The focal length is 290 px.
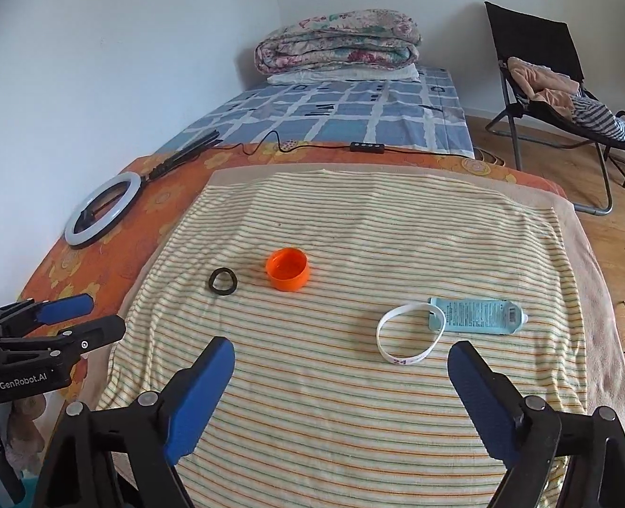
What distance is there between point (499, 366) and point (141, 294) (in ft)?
1.412

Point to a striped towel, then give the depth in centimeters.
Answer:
[360, 223], 36.6 centimeters

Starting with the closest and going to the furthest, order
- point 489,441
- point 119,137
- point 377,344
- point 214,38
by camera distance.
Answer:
1. point 489,441
2. point 377,344
3. point 119,137
4. point 214,38

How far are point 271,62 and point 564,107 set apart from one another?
1225 mm

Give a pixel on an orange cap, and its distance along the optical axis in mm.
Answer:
(287, 270), 325 mm

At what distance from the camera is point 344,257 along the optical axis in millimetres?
333

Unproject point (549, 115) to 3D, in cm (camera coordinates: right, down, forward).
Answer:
(68.3, -41.8, 56.7)

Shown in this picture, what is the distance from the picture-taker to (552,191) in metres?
0.410

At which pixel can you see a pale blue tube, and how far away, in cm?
[478,315], 24.8 cm

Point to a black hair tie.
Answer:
[222, 281]

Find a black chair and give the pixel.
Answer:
[534, 38]

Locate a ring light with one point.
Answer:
[102,208]

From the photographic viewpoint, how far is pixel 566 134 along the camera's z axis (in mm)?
1135

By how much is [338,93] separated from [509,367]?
100.3cm

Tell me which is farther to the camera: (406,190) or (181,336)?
(406,190)

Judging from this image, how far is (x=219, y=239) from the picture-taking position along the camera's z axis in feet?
1.274

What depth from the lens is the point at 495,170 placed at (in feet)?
1.517

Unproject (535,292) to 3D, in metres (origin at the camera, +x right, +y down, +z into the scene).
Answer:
(0.253, 0.043, 0.257)

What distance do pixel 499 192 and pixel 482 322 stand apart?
0.777ft

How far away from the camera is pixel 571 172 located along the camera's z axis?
930mm

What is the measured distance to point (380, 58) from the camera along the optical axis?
3.224 feet

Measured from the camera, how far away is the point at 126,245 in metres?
0.459

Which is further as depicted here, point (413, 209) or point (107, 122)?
point (107, 122)
